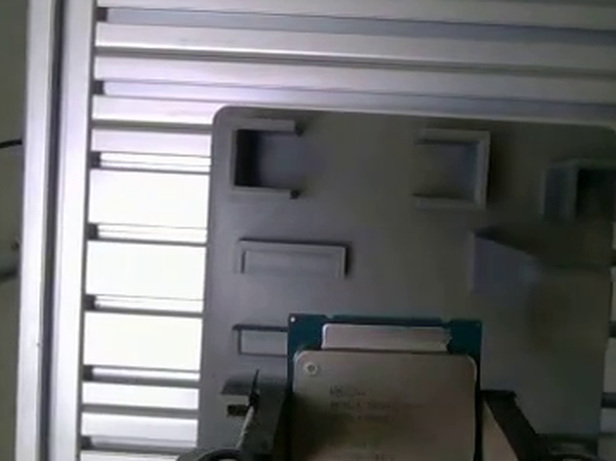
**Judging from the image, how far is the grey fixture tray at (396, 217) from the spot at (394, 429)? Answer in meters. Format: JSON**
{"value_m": 0.213}

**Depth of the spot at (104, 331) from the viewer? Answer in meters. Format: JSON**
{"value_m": 0.384}

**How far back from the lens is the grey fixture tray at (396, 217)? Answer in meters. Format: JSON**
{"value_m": 0.362}

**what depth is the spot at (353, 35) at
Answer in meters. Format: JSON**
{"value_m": 0.364}

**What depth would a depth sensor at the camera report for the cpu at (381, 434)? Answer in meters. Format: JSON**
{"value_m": 0.158}

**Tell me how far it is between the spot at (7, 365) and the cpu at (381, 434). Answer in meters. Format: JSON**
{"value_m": 1.260}

